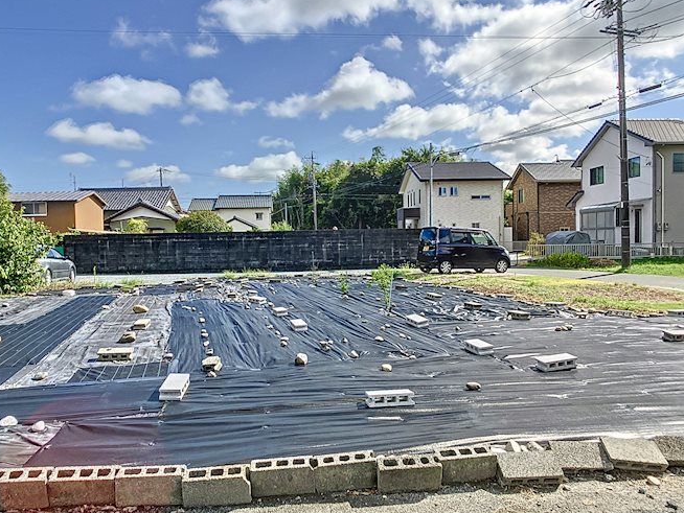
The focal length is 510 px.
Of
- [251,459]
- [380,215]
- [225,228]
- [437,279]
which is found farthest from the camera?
[380,215]

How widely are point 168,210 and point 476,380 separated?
1353 inches

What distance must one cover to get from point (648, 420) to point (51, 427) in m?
3.99

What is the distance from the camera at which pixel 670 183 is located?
21.1 m

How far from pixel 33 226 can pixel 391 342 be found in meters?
9.98

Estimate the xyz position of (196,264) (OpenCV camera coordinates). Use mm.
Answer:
(-5383, 315, 18781)

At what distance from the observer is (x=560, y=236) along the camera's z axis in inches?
900

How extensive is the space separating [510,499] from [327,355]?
2.87m

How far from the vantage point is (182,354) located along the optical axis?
5255 millimetres

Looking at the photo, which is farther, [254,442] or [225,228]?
[225,228]

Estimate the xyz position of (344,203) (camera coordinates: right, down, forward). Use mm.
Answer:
(229, -4635, 44578)

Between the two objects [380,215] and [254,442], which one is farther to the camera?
[380,215]

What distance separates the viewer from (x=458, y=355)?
16.6 ft

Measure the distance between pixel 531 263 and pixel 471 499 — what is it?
1963cm

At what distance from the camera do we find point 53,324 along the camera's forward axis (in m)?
7.06

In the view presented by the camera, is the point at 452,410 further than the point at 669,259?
No

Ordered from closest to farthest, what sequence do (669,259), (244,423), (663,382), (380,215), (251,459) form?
1. (251,459)
2. (244,423)
3. (663,382)
4. (669,259)
5. (380,215)

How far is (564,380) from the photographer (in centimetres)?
423

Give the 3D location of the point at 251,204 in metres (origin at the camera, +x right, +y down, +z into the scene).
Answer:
(-7.64, -4.40, 43.13)

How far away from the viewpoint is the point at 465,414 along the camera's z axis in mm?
3490

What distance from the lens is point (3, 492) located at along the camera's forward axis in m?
2.37

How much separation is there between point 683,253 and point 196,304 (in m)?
20.1

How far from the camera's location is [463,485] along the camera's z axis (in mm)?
2608
